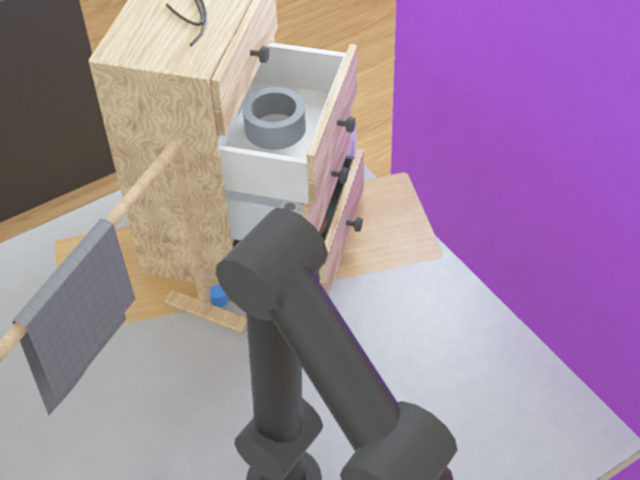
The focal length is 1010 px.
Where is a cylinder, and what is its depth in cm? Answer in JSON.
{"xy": [218, 296], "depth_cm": 174.6}
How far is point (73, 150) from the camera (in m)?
2.986
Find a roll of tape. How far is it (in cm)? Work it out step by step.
Location: (274, 130)
Edges: (244, 121), (305, 115)
Size in the image = √((305 − 244)² + (121 − 115)²) = 61 px
Real size ≈ 10.0 cm
Distance = focal length × real size / size in the image = 1010 × 10.0 / 61 = 165.6 cm
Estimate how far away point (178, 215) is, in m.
1.673
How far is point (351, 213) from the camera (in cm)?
184.4
